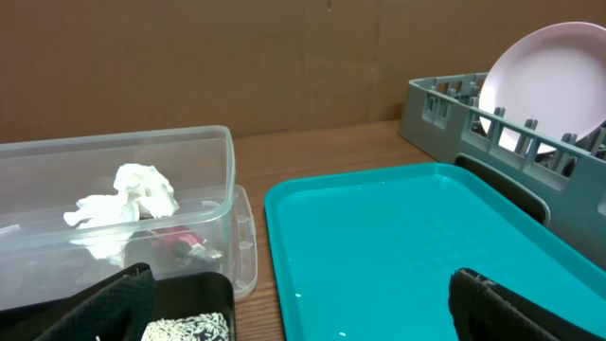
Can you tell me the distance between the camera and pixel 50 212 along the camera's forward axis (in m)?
0.382

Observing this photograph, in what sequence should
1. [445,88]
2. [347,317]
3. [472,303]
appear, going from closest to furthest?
[472,303] → [347,317] → [445,88]

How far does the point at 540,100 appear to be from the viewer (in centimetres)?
44.8

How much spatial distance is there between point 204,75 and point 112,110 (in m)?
0.173

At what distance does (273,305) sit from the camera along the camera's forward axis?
0.915 feet

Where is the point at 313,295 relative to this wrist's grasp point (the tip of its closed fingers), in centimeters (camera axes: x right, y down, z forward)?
(1.0, 8.1, 19.1)

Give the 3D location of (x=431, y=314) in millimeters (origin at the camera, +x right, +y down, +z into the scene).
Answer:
(111, 124, 267)

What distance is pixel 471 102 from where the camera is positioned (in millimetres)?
626

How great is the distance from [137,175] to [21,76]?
14.48 inches

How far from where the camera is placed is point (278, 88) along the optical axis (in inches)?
23.02

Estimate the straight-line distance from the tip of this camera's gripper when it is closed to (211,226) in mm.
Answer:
155

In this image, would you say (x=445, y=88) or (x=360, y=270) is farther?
(x=445, y=88)

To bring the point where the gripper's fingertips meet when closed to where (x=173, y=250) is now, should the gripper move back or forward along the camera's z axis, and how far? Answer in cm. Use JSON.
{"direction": "forward", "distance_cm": 14.4}

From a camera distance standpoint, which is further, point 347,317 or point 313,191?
point 313,191

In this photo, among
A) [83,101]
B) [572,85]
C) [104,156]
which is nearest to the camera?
[104,156]

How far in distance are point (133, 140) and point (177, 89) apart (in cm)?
21.4

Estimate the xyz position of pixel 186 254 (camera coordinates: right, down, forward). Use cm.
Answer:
(-9.4, 6.6, 24.4)

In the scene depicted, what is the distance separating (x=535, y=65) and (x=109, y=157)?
0.608 metres

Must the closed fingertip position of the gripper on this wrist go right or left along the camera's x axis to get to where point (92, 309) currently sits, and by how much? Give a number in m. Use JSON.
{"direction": "left", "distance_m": 0.046}

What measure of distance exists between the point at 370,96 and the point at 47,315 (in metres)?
0.636

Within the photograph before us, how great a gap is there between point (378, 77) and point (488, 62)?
0.262 metres

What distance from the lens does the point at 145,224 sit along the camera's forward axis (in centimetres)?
21.9

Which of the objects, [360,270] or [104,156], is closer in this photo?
[360,270]

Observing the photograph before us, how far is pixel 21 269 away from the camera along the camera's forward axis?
0.716ft

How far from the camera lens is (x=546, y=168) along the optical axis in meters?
0.358

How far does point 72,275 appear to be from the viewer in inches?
9.13

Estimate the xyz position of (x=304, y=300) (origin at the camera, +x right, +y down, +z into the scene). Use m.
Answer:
(0.000, 0.119, 0.282)
